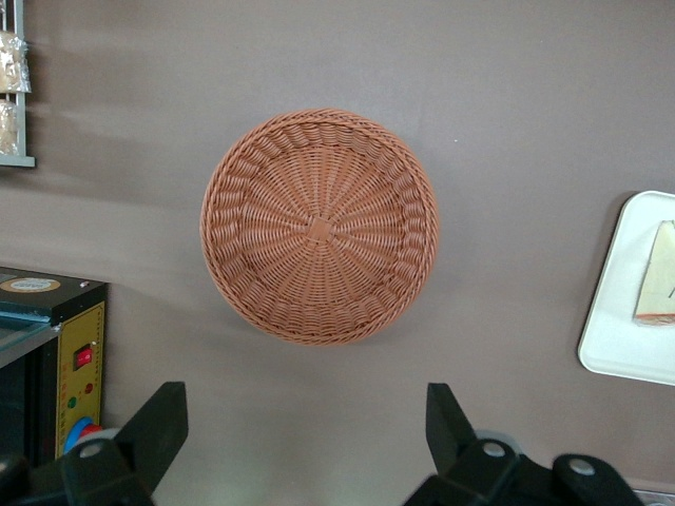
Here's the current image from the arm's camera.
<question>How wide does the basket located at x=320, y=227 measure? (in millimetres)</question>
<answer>about 289 millimetres</answer>
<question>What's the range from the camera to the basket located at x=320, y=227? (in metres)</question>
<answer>about 0.543 metres</answer>
